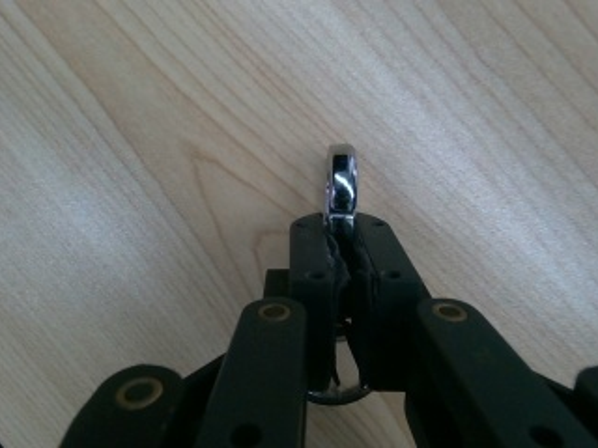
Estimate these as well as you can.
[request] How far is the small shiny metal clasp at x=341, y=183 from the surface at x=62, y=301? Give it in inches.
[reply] 3.5 in
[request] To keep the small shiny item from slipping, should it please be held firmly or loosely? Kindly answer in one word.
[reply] Firmly
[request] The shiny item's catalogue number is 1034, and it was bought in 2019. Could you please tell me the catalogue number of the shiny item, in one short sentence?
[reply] Its catalogue number is 1034.
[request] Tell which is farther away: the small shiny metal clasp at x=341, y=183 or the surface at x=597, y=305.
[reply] the surface at x=597, y=305
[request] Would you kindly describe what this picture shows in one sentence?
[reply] A black gripper is holding a small shiny silver metal object, with part of a ring visible below it, above a light wood-grain surface.
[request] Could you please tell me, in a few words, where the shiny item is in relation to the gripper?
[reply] Between the gripper's fingertips
